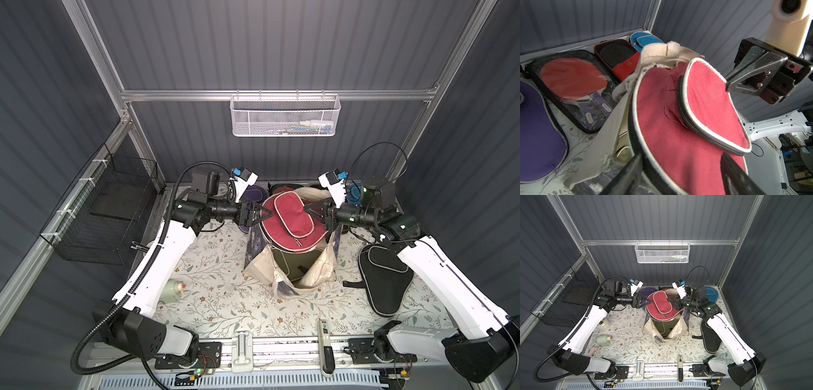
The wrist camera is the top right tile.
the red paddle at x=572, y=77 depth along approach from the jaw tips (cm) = 28
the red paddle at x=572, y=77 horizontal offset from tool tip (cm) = left 35
